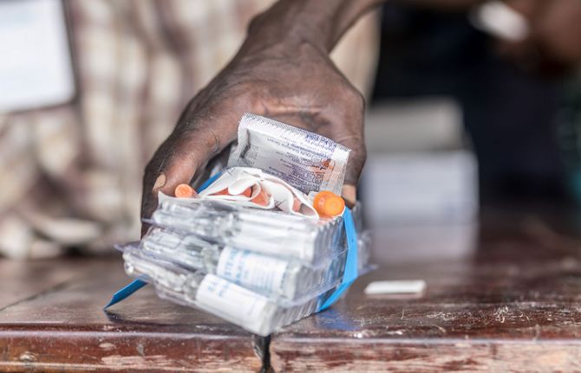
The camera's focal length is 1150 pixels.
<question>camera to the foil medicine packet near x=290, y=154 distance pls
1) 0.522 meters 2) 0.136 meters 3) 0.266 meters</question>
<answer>1</answer>
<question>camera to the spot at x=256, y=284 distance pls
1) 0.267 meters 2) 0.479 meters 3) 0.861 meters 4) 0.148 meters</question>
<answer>2</answer>
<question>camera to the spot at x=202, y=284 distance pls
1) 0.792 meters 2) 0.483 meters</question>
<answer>2</answer>
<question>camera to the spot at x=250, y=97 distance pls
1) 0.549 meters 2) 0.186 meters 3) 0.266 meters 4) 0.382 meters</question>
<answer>1</answer>
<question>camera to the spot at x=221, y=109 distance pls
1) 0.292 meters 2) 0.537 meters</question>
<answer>2</answer>
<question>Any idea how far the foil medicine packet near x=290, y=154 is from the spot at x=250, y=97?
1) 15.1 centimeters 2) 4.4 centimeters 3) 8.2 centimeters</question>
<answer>2</answer>
